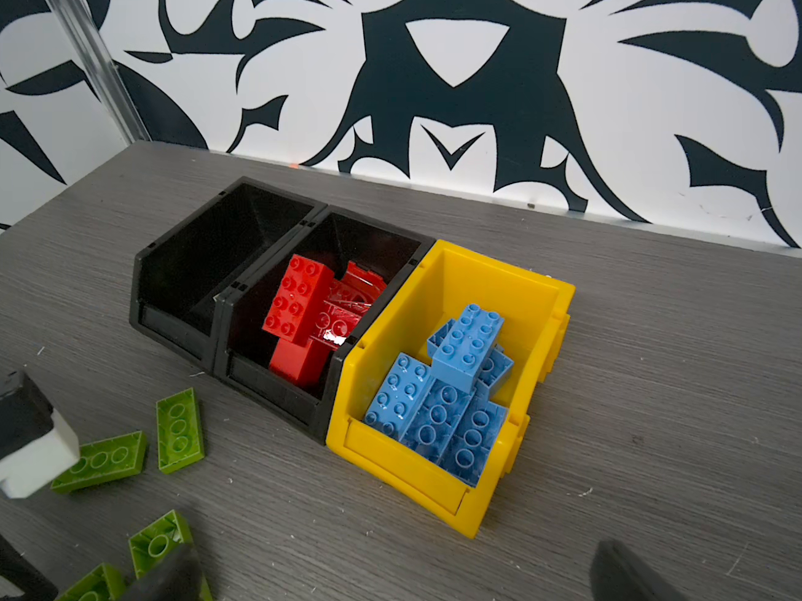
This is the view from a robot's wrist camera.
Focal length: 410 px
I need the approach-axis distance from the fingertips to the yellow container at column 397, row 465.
Looks like 14.9 centimetres.

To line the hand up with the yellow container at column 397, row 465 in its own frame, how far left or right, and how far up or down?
Move 0.1 centimetres right and 11.8 centimetres down.

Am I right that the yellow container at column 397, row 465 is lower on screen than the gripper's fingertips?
No.

